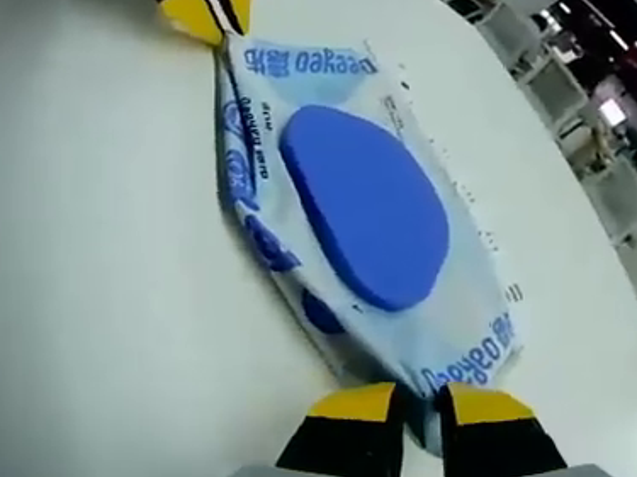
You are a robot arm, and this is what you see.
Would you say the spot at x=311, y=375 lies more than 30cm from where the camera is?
no
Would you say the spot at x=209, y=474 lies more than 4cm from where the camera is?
yes
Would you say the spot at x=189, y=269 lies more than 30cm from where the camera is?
no
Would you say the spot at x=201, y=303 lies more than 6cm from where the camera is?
yes
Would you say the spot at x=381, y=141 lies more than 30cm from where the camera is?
no
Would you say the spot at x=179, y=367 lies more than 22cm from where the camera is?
no
